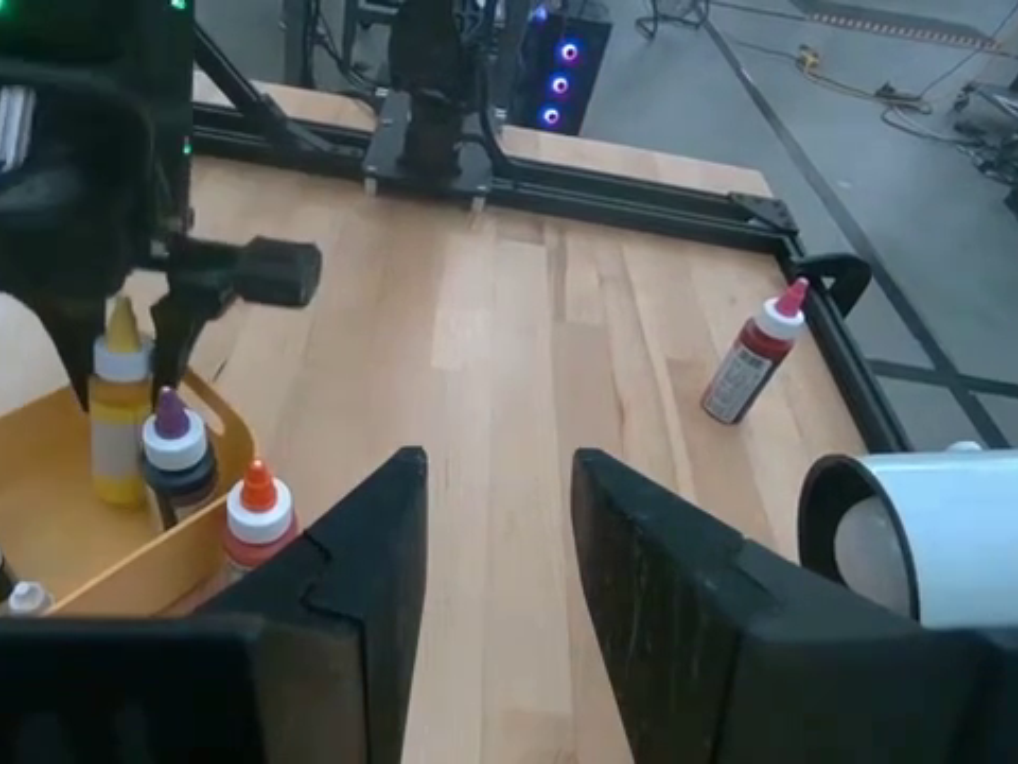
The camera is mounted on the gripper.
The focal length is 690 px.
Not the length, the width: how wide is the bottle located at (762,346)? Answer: 0.034 m.
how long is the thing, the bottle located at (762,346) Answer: 0.117 m.
